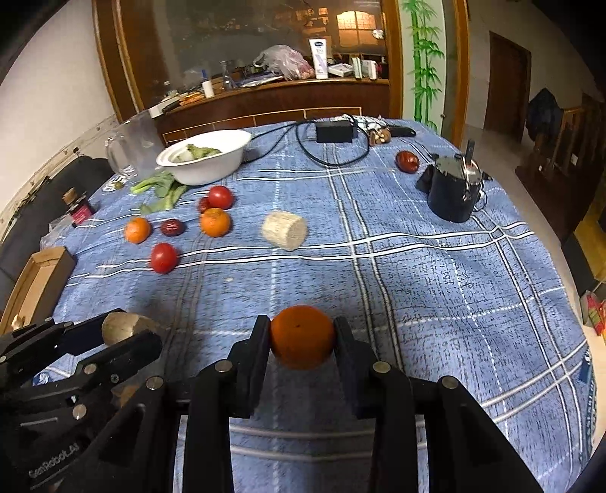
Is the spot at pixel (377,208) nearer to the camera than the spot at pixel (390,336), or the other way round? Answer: the spot at pixel (390,336)
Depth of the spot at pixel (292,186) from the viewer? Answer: 282 mm
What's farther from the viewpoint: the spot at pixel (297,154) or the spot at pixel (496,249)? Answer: the spot at pixel (297,154)
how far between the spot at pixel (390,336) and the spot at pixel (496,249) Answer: 151 mm
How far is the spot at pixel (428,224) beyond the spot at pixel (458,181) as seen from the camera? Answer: 33 mm
